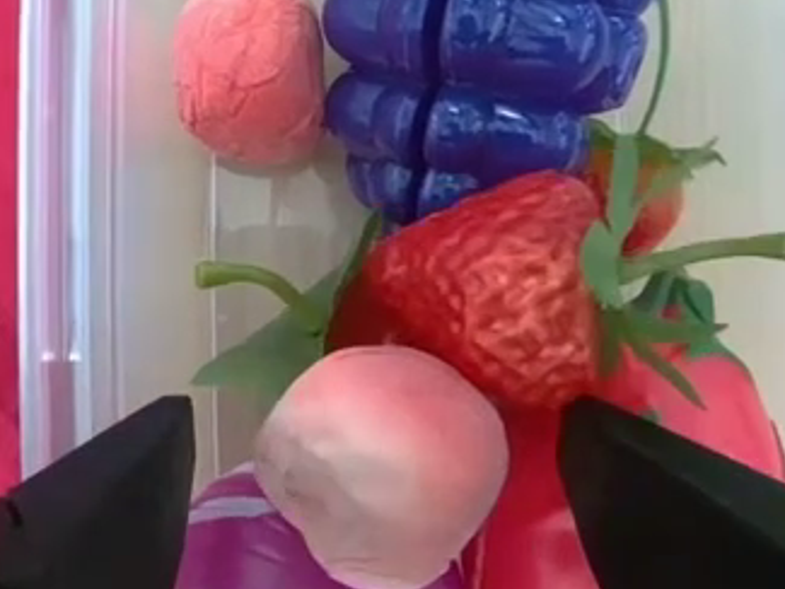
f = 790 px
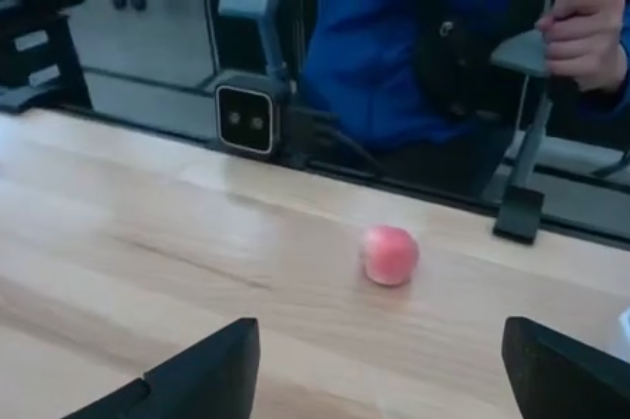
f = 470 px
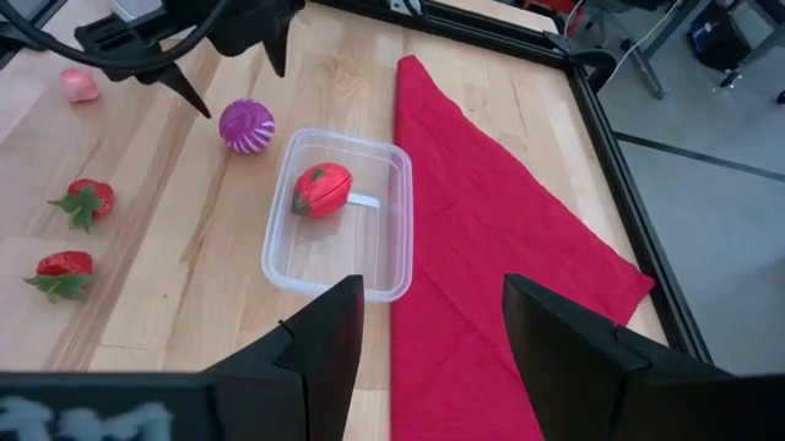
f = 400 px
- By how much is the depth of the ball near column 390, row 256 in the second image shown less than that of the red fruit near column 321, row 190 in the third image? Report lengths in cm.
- 12.7cm
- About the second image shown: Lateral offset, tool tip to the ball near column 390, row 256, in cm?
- 1.3cm right
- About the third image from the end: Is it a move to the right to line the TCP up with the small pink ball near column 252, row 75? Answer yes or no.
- no
